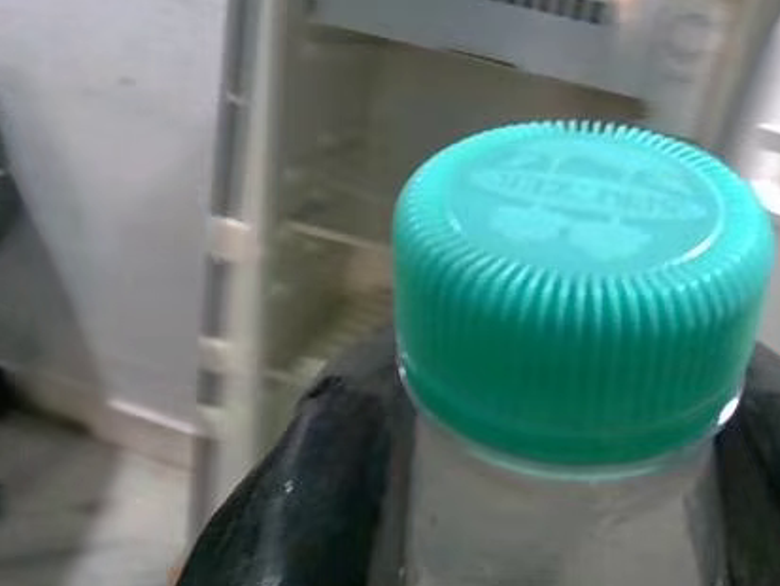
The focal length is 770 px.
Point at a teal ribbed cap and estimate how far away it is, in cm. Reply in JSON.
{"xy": [584, 263], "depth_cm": 6.0}
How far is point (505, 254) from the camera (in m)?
0.06
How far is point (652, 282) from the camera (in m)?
0.06
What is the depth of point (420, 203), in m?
0.07
